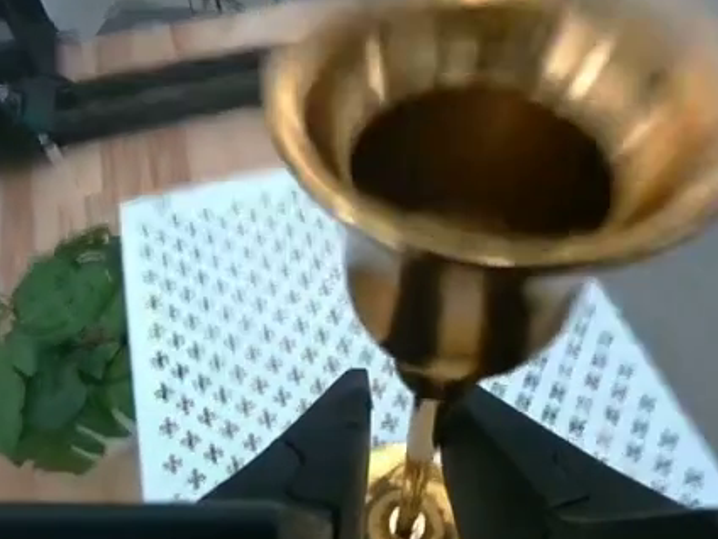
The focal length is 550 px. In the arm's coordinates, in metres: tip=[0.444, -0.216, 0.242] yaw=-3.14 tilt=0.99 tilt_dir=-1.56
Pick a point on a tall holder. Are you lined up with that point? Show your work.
Tall holder: pixel (512, 127)
Where the gripper would land if lowered straight down: (384, 534)
Error right in the picture ~ 0.015 m
Error up in the picture ~ 0.025 m
Picture right, in the arm's axes = (cos(yaw), sin(yaw)) = (cos(-3.14), sin(-3.14)) = (-1.000, -0.002)
Picture up, in the arm's axes = (-sin(yaw), cos(yaw)) = (0.002, -1.000)
Move = error right * picture right + error up * picture up = 0.015 * (-1.000, -0.002) + 0.025 * (0.002, -1.000) = (-0.015, -0.025) m
Target = tip + move = (0.444, -0.216) + (-0.015, -0.025) = (0.429, -0.241) m
Distance to move = sqrt((-0.015)**2 + (-0.025)**2) = 0.029 m
Lined up (within 0.02 m)? 0.029 >= 0.02, so no
